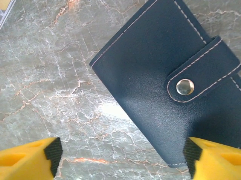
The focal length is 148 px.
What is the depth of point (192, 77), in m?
0.083
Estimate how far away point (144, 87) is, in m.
0.099
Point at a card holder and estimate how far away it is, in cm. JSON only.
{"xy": [150, 75], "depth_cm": 9.5}
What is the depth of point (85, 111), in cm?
15.7
